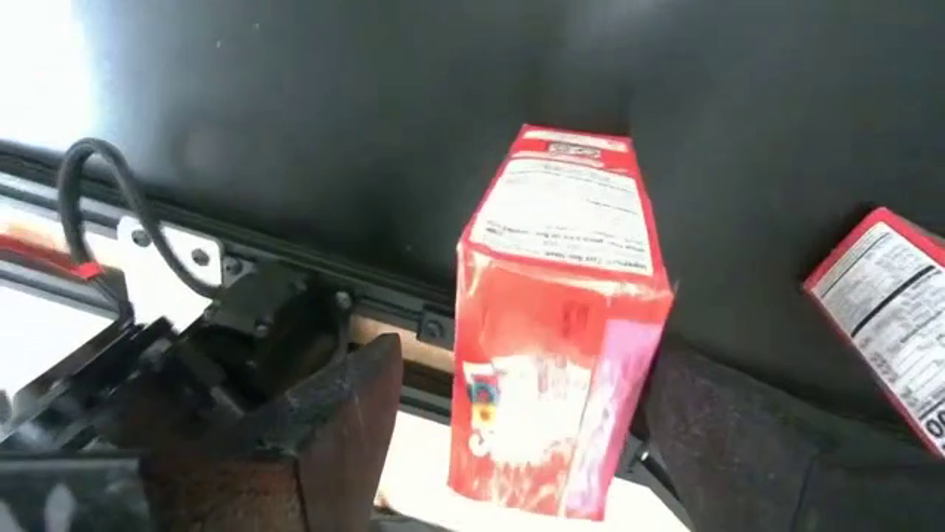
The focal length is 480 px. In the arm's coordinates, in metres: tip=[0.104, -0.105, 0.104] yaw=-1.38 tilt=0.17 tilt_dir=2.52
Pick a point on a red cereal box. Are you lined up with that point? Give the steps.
Red cereal box: at (569, 319)
Going straight down, the gripper lands at: (521, 353)
Error right in the picture ≈ 0.008 m
Error up in the picture ≈ 0.020 m
Picture right, in the arm's axes = (cos(yaw), sin(yaw)) = (cos(-1.38), sin(-1.38)) = (0.190, -0.982)
Picture up, in the arm's axes = (-sin(yaw), cos(yaw)) = (0.982, 0.190)
Move = error right × picture right + error up × picture up = 0.008 × (0.190, -0.982) + 0.020 × (0.982, 0.190) = (0.021, -0.004) m
Goal = tip + move = (0.104, -0.105) + (0.021, -0.004) = (0.125, -0.109) m
Length of the move = √(0.021² + (-0.004)²) = 0.021 m
Lined up (within 0.02 m)? 0.021 ≥ 0.02, so no
